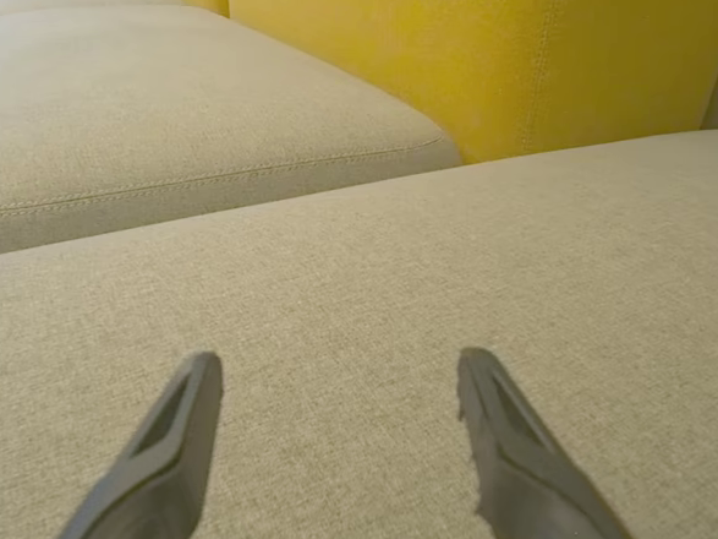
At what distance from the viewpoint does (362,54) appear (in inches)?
35.11

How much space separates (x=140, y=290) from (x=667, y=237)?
28.7cm

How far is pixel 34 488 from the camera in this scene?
186 mm

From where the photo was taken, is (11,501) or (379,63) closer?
(11,501)

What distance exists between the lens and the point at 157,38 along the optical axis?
0.94 metres

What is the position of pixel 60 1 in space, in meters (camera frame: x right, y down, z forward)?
(-0.709, -0.635, 1.378)

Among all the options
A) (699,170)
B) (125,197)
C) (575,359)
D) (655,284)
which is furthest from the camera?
(125,197)

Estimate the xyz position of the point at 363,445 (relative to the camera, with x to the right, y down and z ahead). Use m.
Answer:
(0.001, 0.060, 0.205)

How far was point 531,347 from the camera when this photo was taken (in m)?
0.25

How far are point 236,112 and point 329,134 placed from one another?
3.97 inches

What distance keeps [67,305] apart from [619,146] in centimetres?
43.6

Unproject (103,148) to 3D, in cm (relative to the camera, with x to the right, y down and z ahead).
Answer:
(-24.3, -11.5, 55.7)

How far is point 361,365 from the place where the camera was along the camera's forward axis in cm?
23.9

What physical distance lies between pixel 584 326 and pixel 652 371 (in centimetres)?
3.4

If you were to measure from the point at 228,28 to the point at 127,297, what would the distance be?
0.92m

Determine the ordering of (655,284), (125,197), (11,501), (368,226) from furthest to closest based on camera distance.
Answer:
(125,197) → (368,226) → (655,284) → (11,501)

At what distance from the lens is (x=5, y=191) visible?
0.51 meters

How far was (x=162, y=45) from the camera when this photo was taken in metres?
0.89

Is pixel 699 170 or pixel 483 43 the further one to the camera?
pixel 483 43

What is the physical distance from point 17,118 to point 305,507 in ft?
1.93

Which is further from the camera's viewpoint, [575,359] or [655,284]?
[655,284]

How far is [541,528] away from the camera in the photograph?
0.07m

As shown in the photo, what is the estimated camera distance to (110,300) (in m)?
0.28
